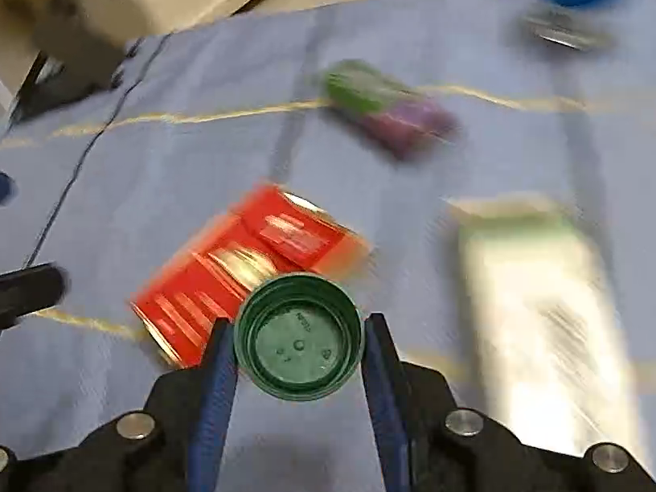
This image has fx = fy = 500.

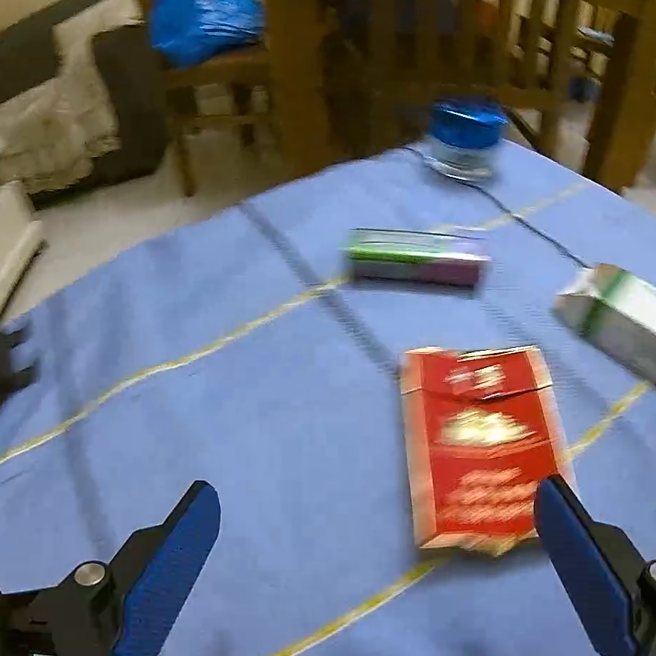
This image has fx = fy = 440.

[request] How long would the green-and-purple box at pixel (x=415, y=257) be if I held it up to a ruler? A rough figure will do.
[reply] 8 centimetres
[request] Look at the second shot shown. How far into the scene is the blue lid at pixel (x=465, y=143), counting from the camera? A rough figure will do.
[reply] 31 centimetres
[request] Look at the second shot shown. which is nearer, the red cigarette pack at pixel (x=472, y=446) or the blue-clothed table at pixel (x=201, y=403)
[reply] The red cigarette pack
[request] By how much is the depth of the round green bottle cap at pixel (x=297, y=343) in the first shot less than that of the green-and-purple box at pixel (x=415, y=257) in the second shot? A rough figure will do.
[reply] 13 centimetres
